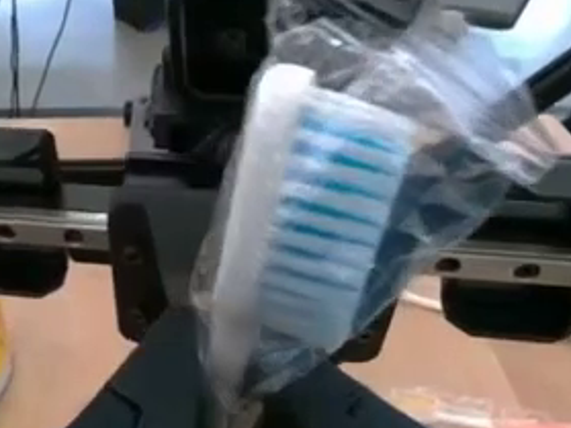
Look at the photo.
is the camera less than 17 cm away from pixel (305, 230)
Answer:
yes
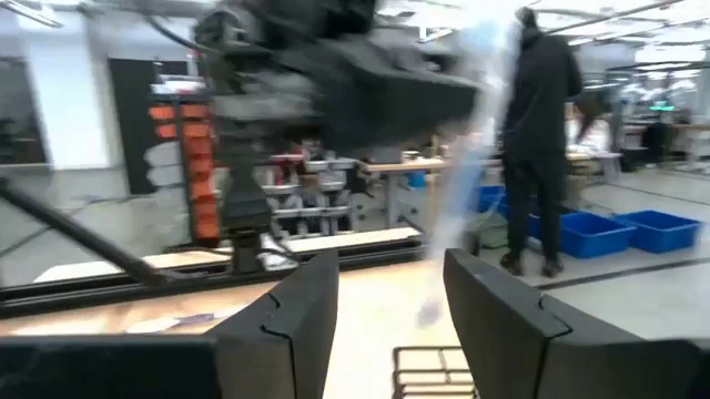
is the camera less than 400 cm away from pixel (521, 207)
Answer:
yes
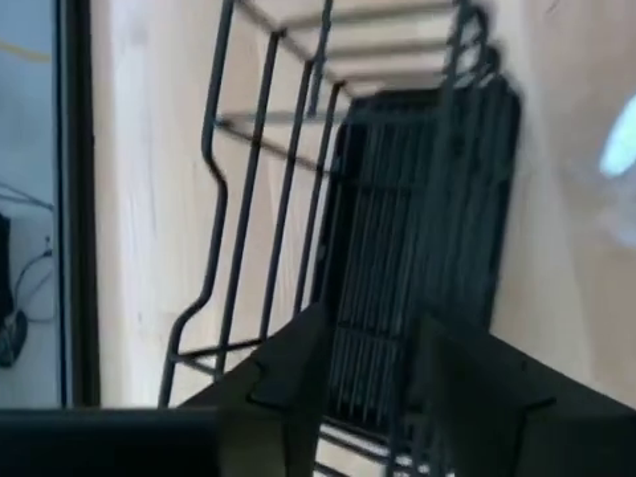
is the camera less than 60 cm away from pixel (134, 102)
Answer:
yes
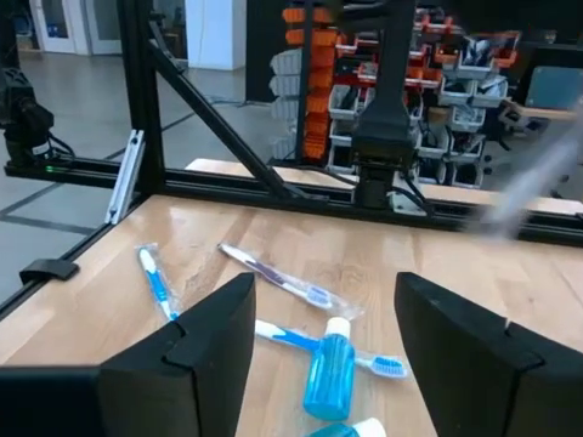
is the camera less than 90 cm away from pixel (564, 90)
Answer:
no
